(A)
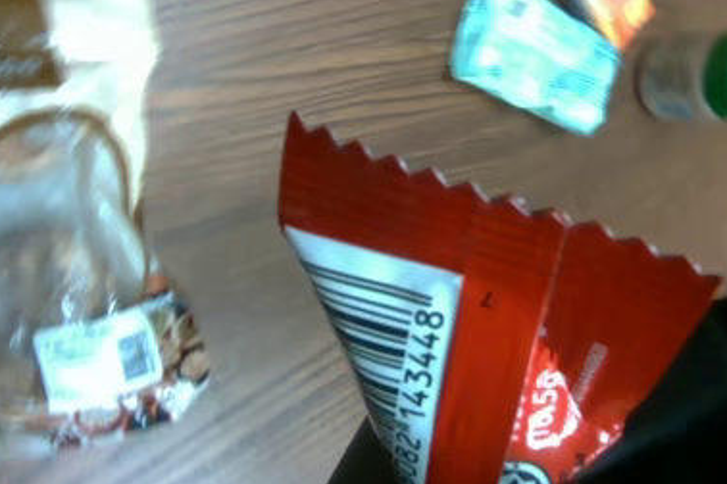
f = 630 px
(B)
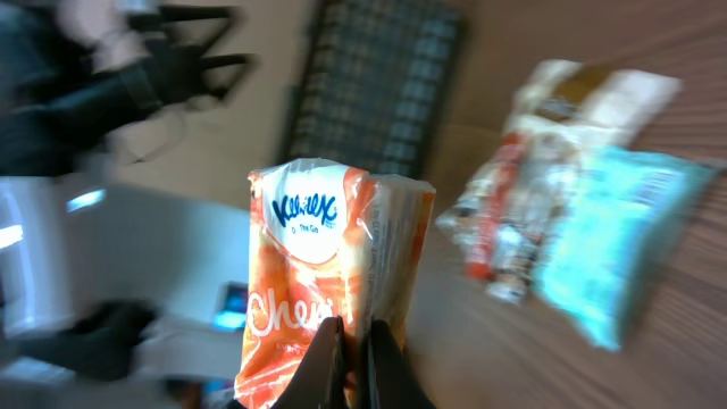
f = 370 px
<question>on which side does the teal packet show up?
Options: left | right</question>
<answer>right</answer>
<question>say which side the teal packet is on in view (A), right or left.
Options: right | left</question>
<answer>right</answer>
